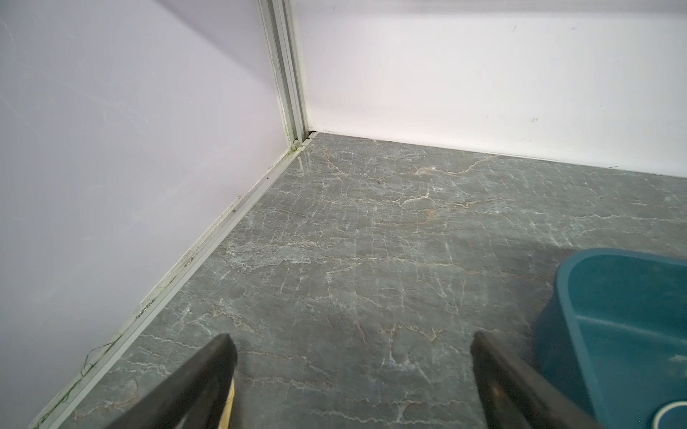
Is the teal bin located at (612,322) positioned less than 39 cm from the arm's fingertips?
Yep
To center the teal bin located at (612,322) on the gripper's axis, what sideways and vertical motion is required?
Right 20.2 cm, then down 6.5 cm
